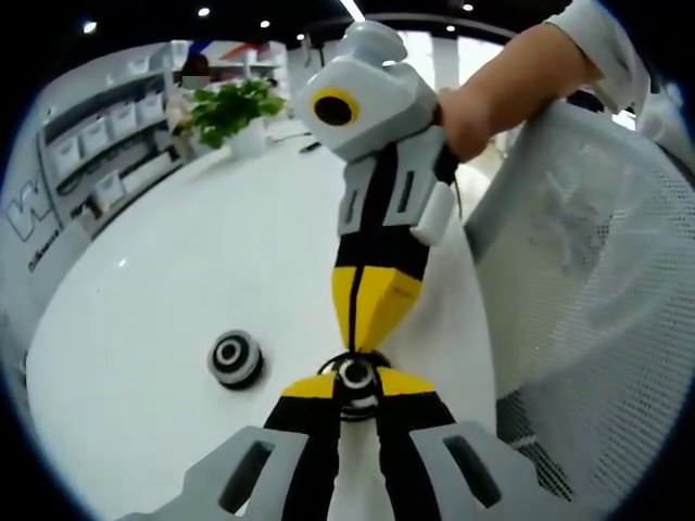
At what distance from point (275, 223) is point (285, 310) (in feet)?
0.501

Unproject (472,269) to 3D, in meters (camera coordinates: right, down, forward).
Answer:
(0.115, 0.003, 0.199)

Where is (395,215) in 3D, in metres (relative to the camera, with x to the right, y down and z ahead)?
(0.022, -0.026, 0.117)

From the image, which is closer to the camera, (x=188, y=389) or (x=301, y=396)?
(x=301, y=396)

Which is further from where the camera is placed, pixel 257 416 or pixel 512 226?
pixel 512 226

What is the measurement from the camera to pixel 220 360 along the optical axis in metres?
0.130

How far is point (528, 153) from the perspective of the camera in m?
0.162

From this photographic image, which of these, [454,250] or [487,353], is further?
[454,250]

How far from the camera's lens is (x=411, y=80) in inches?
3.81

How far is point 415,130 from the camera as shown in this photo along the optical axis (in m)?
0.114

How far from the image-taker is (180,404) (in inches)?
4.66

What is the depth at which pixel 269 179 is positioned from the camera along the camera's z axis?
43.6 centimetres

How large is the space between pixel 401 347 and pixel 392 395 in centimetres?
7.5

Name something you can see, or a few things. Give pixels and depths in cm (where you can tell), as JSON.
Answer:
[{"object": "black ring", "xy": [328, 364]}, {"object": "wheel", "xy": [355, 375], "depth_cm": 12.5}]

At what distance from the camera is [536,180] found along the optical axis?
0.523ft

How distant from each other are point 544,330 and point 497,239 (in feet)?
0.380

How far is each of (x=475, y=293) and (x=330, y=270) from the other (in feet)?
0.437

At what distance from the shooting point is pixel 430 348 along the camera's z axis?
0.148 metres
